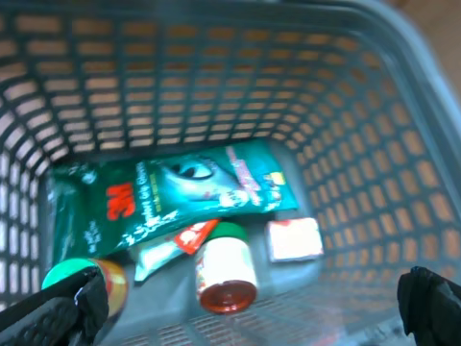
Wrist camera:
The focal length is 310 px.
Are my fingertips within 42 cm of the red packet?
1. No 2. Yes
2.
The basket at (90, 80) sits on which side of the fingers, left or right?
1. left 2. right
1.
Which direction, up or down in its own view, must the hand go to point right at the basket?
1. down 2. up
2.
